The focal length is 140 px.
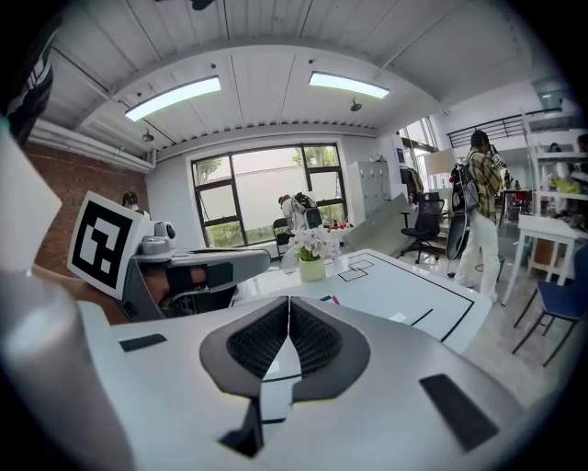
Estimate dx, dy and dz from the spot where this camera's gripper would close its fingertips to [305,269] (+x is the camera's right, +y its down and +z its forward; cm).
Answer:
(6.5, 9.5, 41.6)

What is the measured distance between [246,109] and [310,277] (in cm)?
277.8

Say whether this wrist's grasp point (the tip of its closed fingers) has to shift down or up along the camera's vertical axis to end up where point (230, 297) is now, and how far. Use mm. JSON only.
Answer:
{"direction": "down", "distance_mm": 33}

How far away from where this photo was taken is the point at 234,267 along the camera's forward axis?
0.127 m

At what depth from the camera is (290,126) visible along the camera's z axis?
2609 mm

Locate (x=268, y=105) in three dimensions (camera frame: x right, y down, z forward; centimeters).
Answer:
(-36.8, -214.3, 191.1)

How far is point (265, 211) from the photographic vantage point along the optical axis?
10.374ft

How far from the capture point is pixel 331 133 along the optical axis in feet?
9.510

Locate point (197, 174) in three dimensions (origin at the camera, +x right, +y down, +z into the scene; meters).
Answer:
(-2.139, -1.299, 2.778)

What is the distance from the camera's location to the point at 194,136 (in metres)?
2.223

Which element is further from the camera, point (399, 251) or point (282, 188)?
point (282, 188)

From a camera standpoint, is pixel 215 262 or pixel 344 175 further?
pixel 344 175

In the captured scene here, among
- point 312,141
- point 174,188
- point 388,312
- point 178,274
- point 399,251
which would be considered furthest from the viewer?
point 312,141

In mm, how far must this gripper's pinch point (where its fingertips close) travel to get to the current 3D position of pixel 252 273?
49

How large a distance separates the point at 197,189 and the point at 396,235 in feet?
14.290

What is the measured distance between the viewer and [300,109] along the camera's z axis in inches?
83.80

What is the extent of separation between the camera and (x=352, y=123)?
9.008ft

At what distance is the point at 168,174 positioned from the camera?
2.401 meters

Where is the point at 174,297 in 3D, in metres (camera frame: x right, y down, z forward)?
(-0.105, 0.061, 0.097)

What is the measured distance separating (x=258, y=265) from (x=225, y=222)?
324.1cm

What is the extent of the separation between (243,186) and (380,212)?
3.138 metres

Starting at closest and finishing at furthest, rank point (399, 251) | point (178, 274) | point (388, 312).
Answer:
point (178, 274) → point (388, 312) → point (399, 251)

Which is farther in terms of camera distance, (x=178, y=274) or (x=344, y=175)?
(x=344, y=175)

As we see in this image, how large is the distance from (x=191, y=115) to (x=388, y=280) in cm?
308.5

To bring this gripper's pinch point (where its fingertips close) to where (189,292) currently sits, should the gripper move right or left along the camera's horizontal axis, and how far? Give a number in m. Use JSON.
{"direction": "left", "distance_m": 0.085}

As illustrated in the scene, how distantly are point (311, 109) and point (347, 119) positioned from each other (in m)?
1.000

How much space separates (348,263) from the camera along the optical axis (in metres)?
0.598
